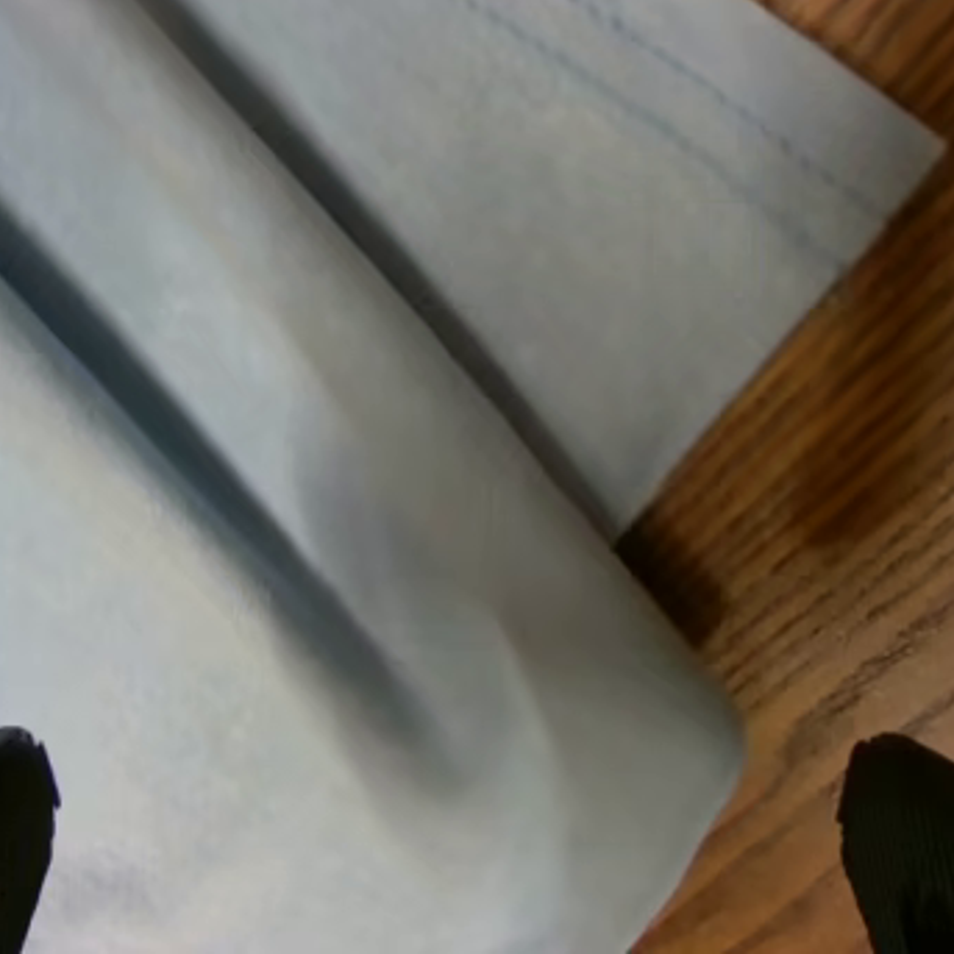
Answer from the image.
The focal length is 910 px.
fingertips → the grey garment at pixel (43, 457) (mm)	84
